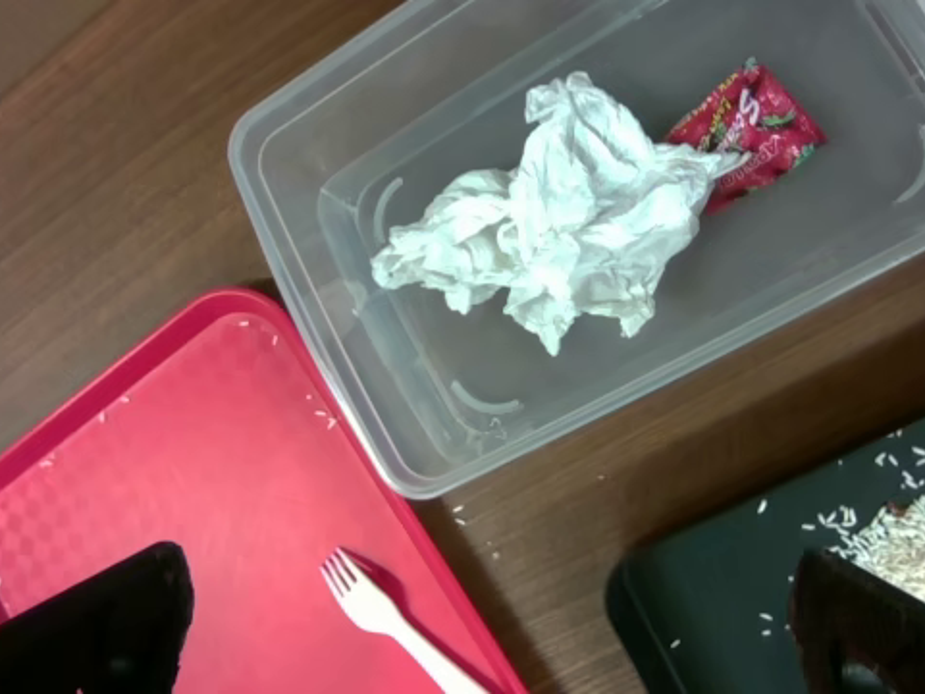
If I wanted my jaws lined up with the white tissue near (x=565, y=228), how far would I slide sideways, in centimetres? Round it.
Approximately 4 cm to the right.
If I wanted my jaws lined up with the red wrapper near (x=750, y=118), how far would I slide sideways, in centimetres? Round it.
Approximately 13 cm to the right.
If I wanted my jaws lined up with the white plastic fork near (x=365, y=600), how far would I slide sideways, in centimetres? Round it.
Approximately 7 cm to the left.
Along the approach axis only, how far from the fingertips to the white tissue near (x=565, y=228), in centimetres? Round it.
Still 23 cm.
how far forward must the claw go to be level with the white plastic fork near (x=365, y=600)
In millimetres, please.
190 mm or so.
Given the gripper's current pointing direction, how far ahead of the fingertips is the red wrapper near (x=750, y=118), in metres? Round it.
About 0.25 m.
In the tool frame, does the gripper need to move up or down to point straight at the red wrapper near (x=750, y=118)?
Move up.
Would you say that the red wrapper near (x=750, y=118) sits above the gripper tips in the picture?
Yes.
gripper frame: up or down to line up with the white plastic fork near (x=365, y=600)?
It's down in the gripper's frame.
